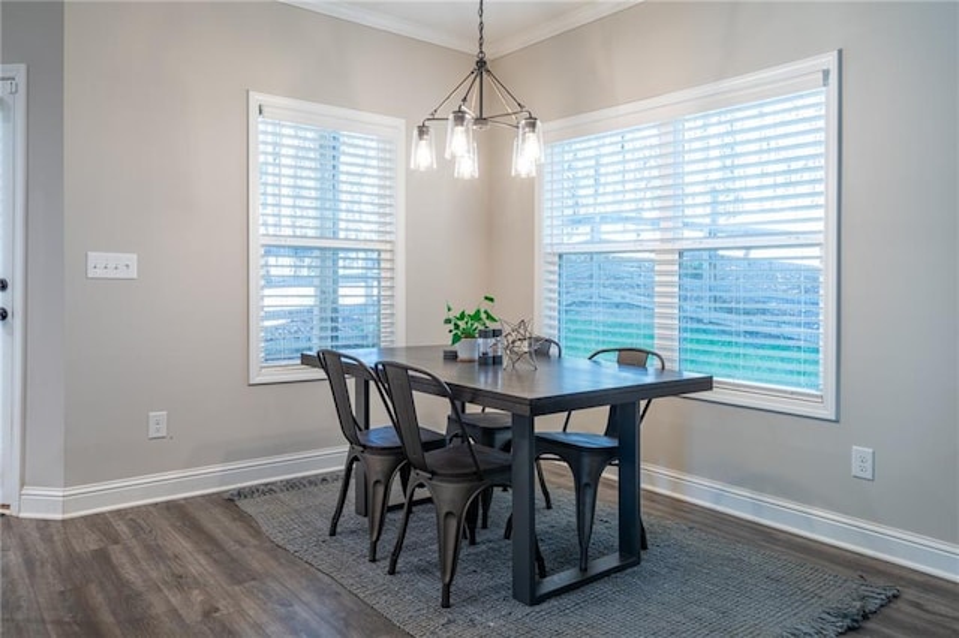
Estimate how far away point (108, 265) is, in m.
3.38
